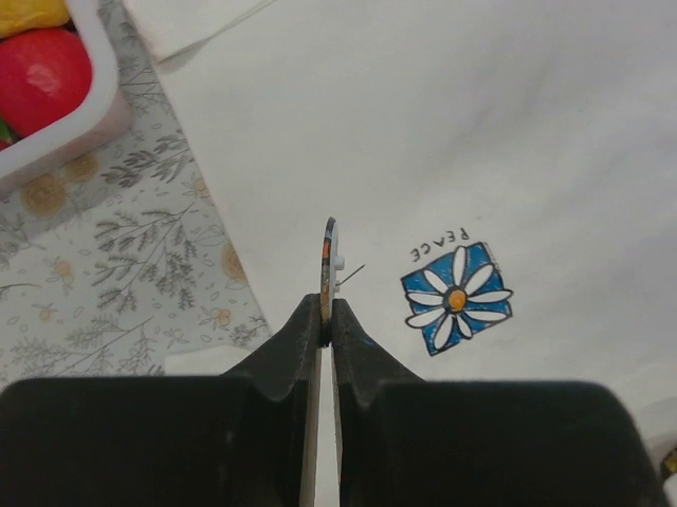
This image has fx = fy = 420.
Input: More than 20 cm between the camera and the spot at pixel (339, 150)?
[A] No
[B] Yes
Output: B
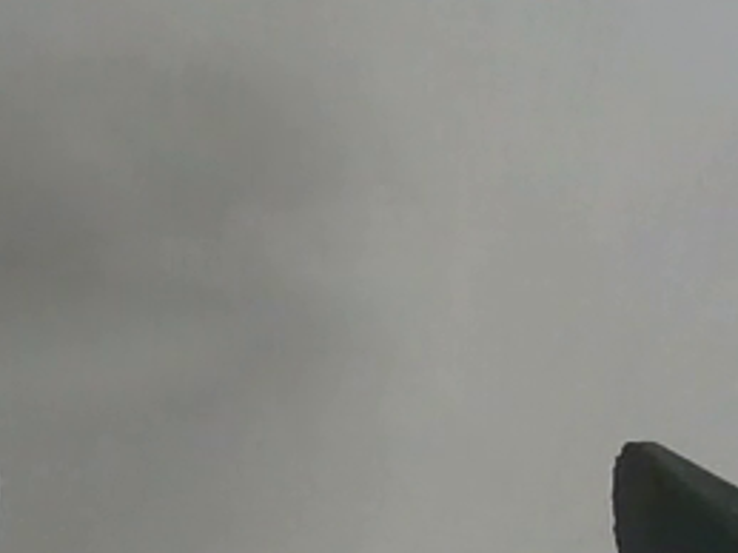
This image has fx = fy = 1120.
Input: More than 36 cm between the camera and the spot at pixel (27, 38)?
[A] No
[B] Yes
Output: A
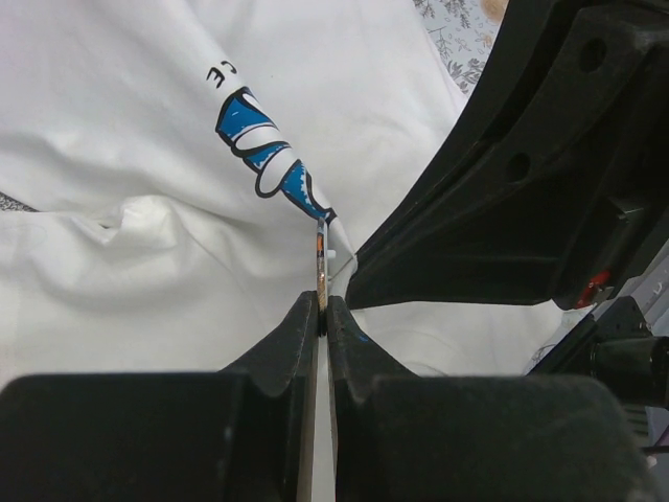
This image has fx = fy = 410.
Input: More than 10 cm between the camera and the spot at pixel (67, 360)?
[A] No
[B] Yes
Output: B
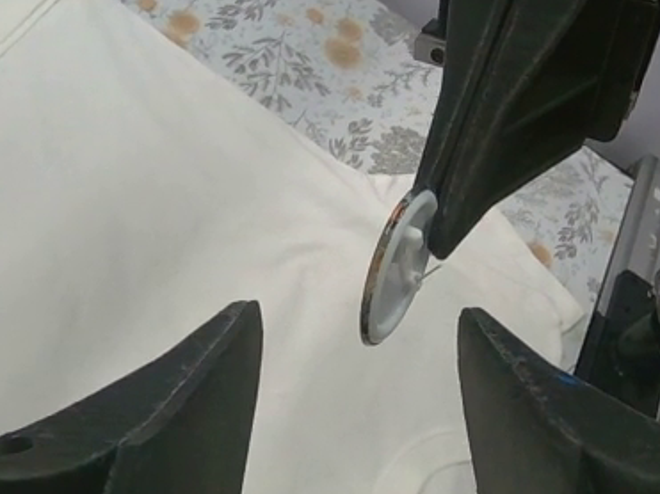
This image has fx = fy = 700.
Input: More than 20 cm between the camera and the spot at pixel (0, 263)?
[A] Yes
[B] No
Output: A
